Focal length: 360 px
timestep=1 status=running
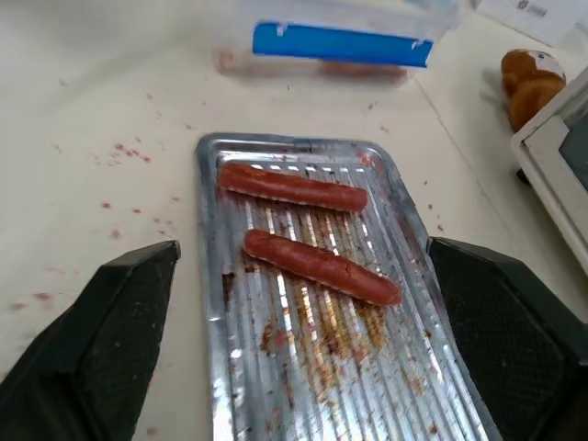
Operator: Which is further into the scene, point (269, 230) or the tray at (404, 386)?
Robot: Point (269, 230).
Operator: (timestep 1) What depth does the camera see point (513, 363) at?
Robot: 6.5 centimetres.
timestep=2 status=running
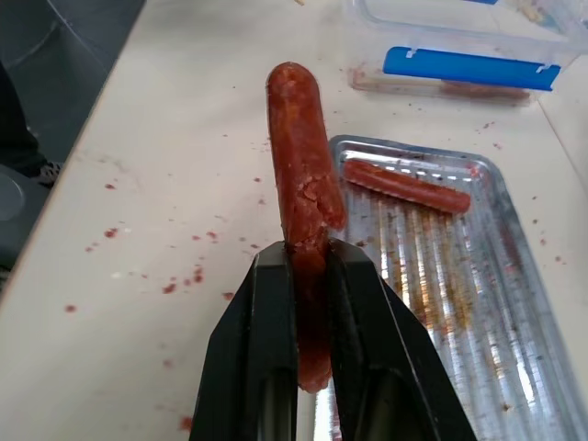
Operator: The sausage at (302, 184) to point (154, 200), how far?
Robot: 18.3 centimetres.
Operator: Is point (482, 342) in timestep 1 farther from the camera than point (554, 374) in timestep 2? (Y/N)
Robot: N.
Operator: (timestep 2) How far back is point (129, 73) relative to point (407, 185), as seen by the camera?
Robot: 5.7 centimetres.
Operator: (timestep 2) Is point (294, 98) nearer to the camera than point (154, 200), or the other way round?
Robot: Point (294, 98).
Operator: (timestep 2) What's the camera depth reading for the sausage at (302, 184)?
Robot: 8.7 centimetres.
